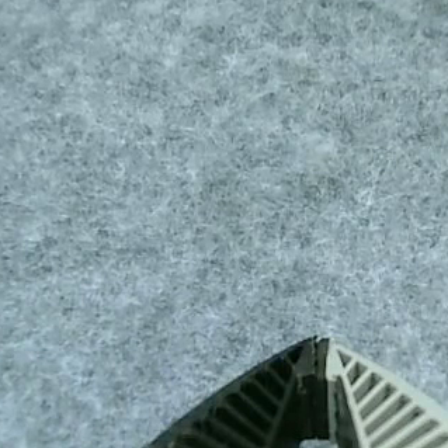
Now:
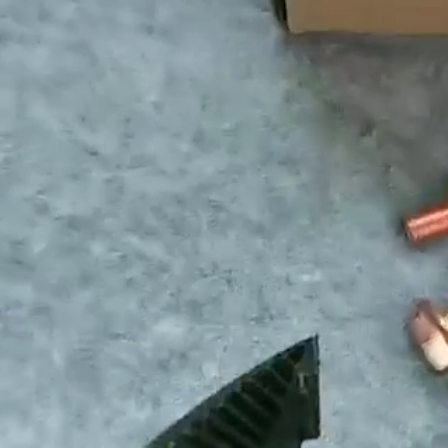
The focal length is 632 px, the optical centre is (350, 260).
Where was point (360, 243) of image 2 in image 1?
out of view
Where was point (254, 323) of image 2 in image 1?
[414, 141]
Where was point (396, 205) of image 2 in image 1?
out of view
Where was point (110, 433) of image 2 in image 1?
[250, 277]
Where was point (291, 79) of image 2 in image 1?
out of view
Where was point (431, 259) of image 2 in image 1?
out of view
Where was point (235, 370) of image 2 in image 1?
[393, 197]
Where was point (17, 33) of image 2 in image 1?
out of view
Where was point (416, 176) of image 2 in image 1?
out of view
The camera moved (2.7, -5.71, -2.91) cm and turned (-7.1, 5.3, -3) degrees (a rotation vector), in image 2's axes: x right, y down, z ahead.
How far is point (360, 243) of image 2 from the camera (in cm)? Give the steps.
In image 1: out of view, so can't triangulate
Depth ≈ 16.1 cm
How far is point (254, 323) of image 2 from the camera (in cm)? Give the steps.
In image 1: (414, 141)
Lens distortion: small
Without the rotation = (414, 141) rotated by (7.1, -5.3, 3) degrees = (365, 61)
Parallax in y = 61 − 323 = -262 px
Pixels from centre = 61 − 260 = -199 px
Depth = (focal length × move down − pixels from centre × move ahead) ÷ parallax = (632 × (-5.71) − (-199) × (-2.91)) ÷ (-262) = (-3608.72 − 579.09) ÷ (-262) = -4187.81 ÷ (-262) = 16.0 cm
